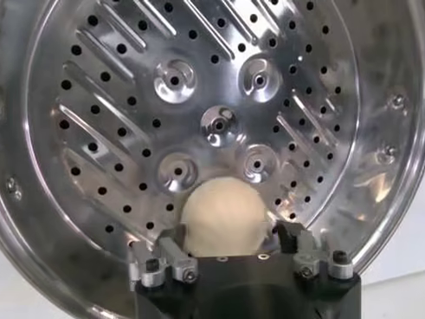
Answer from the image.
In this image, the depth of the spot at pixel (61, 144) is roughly 20.7 centimetres.
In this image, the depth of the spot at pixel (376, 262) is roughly 54.1 centimetres.
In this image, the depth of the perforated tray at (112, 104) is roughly 21.2 centimetres.
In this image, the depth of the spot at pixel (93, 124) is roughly 21.2 centimetres.
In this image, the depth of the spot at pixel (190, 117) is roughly 22.9 centimetres.
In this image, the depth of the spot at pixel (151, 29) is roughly 20.6 centimetres.
